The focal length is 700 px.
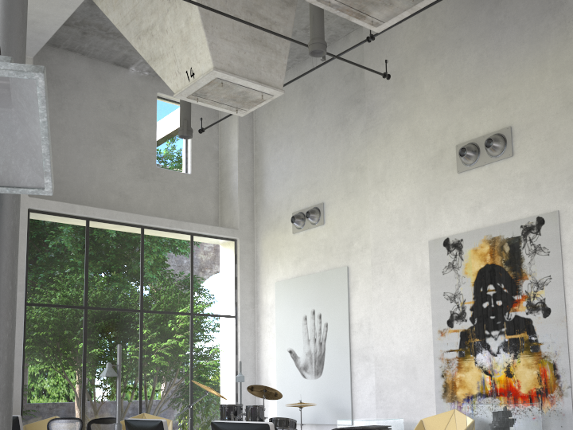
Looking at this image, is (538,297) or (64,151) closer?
(538,297)

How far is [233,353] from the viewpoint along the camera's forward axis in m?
35.4

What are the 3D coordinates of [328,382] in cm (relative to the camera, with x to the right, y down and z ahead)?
(81, 326, 1336)

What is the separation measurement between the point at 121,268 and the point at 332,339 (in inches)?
862

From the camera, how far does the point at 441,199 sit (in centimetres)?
1123

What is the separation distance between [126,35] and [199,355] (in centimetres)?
2581

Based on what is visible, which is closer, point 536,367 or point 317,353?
point 536,367

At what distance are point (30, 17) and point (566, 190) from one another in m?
9.15

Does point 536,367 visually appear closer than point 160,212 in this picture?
Yes

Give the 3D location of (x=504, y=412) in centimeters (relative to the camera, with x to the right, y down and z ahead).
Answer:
(785, 710, 2423)

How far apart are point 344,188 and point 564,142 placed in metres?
5.08

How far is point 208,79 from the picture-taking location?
33.0ft

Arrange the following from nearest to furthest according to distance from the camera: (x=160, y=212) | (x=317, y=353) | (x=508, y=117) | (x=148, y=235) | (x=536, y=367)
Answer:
(x=536, y=367), (x=508, y=117), (x=317, y=353), (x=160, y=212), (x=148, y=235)

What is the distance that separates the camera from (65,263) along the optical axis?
32.4 metres

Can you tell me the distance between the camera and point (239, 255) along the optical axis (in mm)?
15760

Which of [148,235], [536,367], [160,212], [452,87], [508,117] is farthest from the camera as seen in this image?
[148,235]

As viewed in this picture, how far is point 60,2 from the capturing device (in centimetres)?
1206

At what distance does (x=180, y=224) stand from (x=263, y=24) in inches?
224

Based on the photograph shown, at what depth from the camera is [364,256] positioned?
13.1m

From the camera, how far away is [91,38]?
14723 mm

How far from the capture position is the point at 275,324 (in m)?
15.0

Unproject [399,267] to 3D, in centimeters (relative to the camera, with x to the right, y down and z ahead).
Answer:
(191, 88, 1174)

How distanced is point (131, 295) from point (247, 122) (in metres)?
18.4
